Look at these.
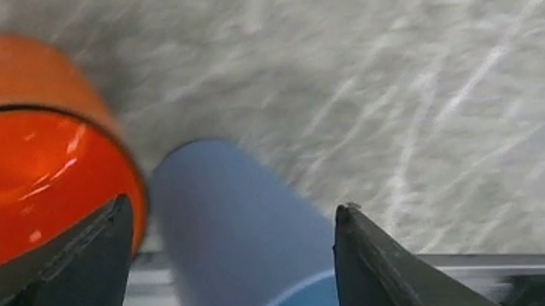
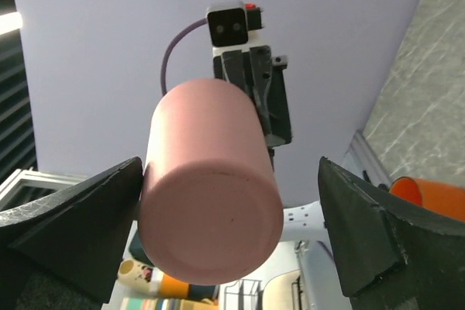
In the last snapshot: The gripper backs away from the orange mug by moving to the left.
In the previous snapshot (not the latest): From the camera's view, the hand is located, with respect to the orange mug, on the right.
